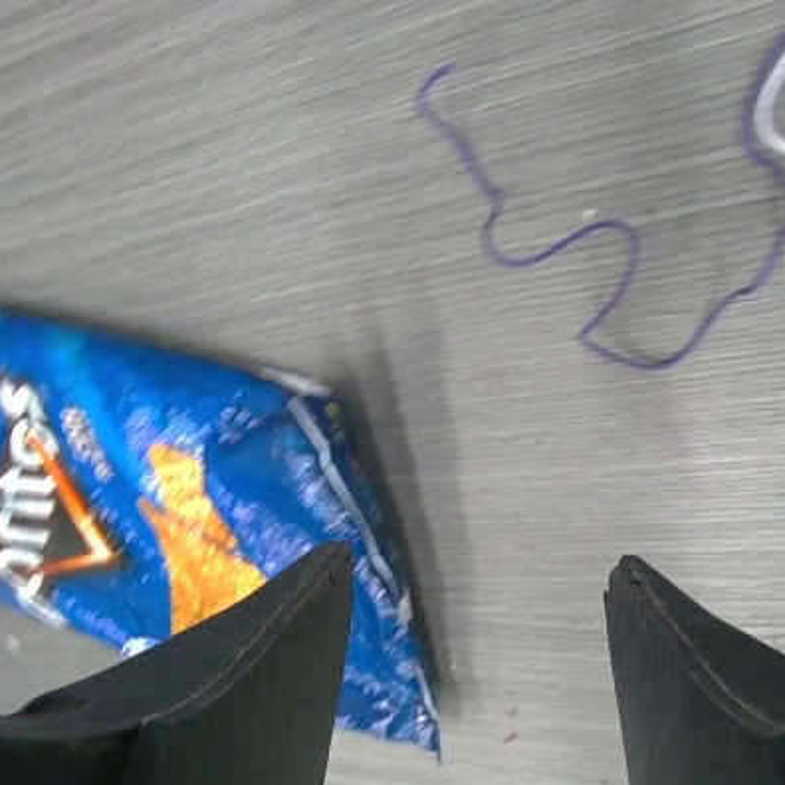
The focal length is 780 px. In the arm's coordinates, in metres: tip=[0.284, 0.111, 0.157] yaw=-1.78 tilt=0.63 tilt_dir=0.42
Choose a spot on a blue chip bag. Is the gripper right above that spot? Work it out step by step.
Blue chip bag: pixel (115, 486)
Going straight down, the gripper lands at: (643, 389)
Offset right in the picture ≈ -0.233 m
Offset up in the picture ≈ -0.066 m
Picture right, in the arm's axes = (cos(yaw), sin(yaw)) = (cos(-1.78), sin(-1.78)) = (-0.208, -0.978)
Picture up, in the arm's axes = (-sin(yaw), cos(yaw)) = (0.978, -0.208)
Move = offset right · picture right + offset up · picture up = -0.233 · (-0.208, -0.978) + (-0.066) · (0.978, -0.208) = (-0.016, 0.242) m
Target = tip + move = (0.284, 0.111) + (-0.016, 0.242) = (0.268, 0.353) m
Length of the move = √((-0.016)² + 0.242²) = 0.243 m
Lined up (within 0.02 m)? 0.243 ≥ 0.02, so no
